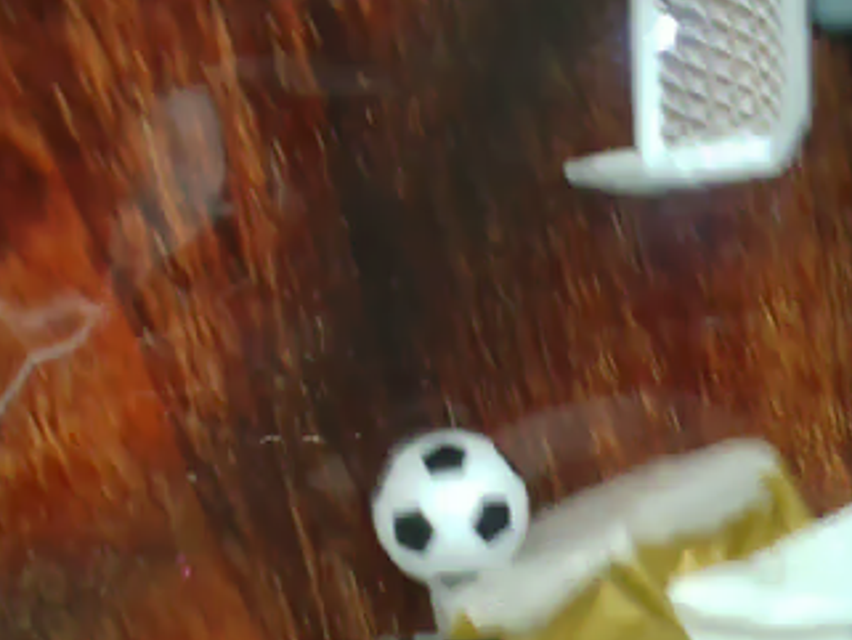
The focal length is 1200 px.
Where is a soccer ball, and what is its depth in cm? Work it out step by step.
Pixel: (452, 508)
Edge pixels: (378, 528), (521, 481)
Size in the image = sqrt((521 - 378)^2 + (528 - 481)^2) = 151 px
Actual size: about 3.5 cm
Depth = focal length * actual size / size in the image = 1200 * 3.5 / 151 = 27.8 cm
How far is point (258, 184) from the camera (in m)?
0.27
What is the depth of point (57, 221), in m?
0.27
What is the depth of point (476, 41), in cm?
27.6
